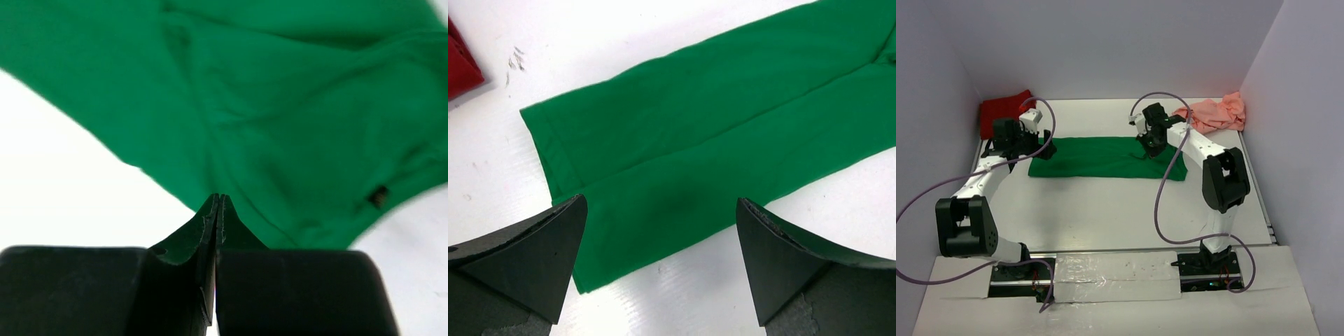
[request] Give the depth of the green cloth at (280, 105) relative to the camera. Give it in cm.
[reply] 18.6cm
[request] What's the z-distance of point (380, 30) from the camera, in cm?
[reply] 16.5cm
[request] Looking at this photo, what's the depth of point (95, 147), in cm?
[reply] 20.5cm
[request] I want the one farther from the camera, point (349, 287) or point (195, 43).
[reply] point (195, 43)
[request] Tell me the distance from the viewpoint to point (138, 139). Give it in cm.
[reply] 19.7cm
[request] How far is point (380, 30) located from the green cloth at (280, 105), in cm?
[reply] 7.4cm
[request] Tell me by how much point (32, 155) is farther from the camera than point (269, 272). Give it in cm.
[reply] 17.6cm
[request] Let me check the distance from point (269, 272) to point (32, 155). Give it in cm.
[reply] 23.5cm
